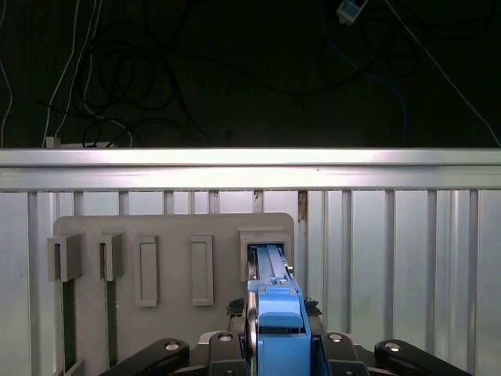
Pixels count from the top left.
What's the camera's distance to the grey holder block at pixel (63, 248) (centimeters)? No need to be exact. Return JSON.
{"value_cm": 24}
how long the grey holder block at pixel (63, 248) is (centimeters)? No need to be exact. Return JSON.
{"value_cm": 4}
